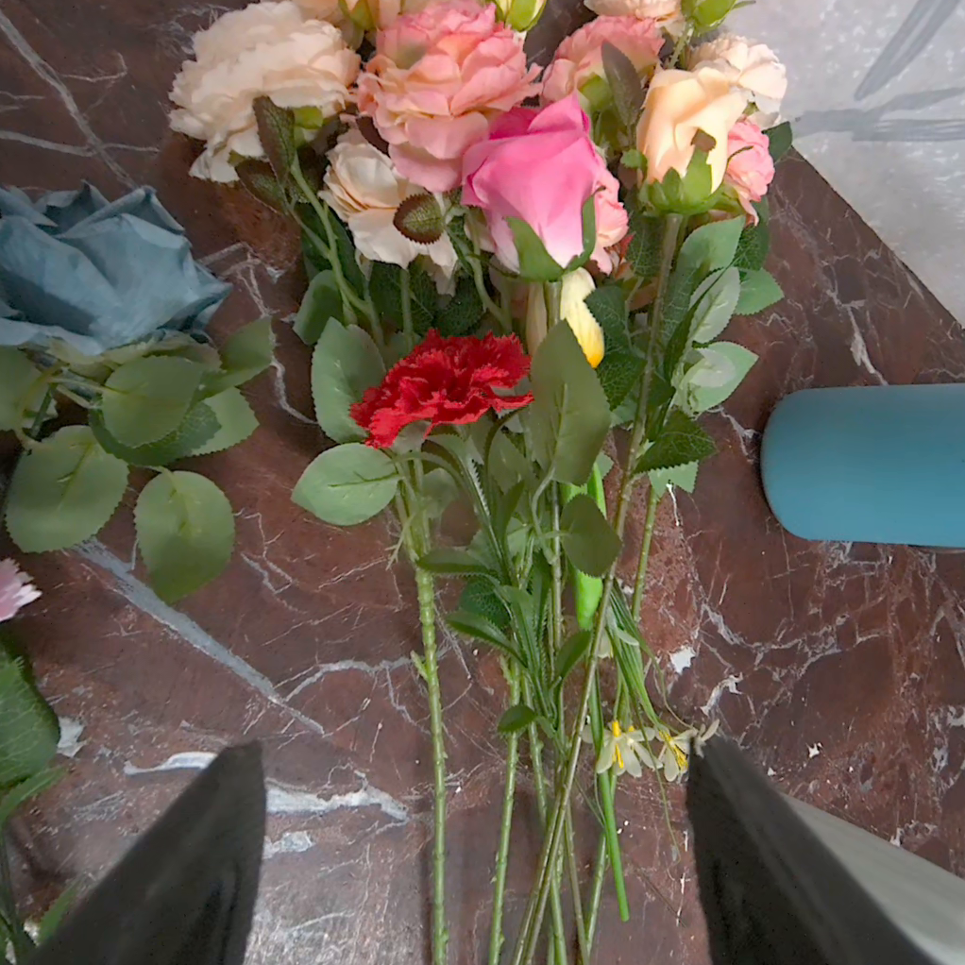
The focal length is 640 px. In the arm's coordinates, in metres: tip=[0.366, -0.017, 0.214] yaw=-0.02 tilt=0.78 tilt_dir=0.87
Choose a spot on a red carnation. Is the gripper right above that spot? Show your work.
Red carnation: pixel (453, 379)
Going straight down, the gripper lands at: (225, 593)
Gap right in the image ≈ 0.058 m
Gap up in the image ≈ 0.077 m
Image right, in the arm's axes = (cos(yaw), sin(yaw)) = (cos(-0.02), sin(-0.02)) = (1.000, -0.020)
Image up, in the arm's axes = (-sin(yaw), cos(yaw)) = (0.020, 1.000)
Move = gap right * image right + gap up * image up = 0.058 * (1.000, -0.020) + 0.077 * (0.020, 1.000) = (0.060, 0.076) m
New position = tip + move = (0.366, -0.017) + (0.060, 0.076) = (0.426, 0.059) m
Length of the move = sqrt(0.060^2 + 0.076^2) = 0.097 m
Lined up (within 0.02 m)? 0.097 >= 0.02, so no
